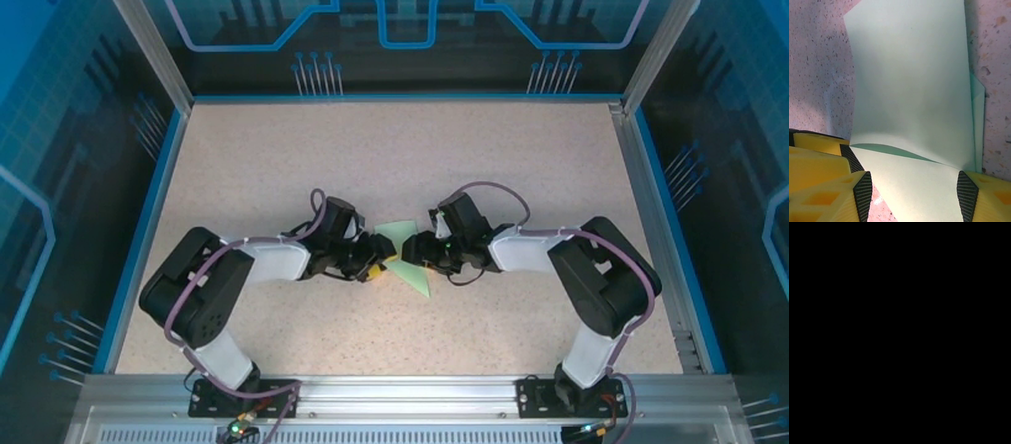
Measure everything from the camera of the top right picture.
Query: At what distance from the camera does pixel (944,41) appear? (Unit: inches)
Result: Its depth is about 3.4 in.
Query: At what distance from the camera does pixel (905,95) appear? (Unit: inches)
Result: Its depth is about 4.4 in.
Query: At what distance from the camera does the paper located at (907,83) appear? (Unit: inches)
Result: Its depth is about 4.2 in.
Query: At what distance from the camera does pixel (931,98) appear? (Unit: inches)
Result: Its depth is about 3.8 in.
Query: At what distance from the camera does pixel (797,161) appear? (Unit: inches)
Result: Its depth is about 3.4 in.
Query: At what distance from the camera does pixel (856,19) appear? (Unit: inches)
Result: Its depth is about 5.3 in.
